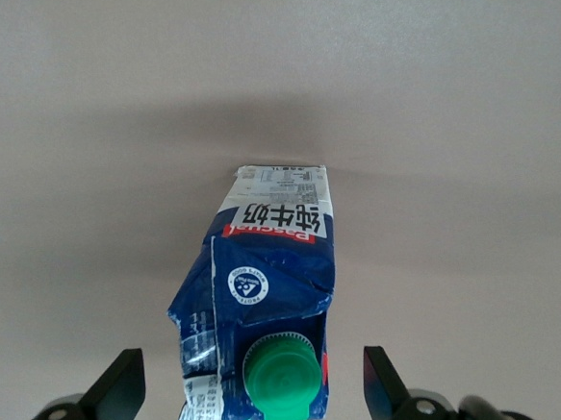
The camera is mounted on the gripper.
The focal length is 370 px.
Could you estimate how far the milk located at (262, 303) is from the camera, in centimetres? About 15.2 centimetres.
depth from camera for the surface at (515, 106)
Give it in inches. The depth is 11.6 inches.
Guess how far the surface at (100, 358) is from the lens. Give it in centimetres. 40.9 centimetres.
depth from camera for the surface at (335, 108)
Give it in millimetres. Maybe 303 millimetres.
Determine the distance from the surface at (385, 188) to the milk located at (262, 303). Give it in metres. 0.208 metres or so.
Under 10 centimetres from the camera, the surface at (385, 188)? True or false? False
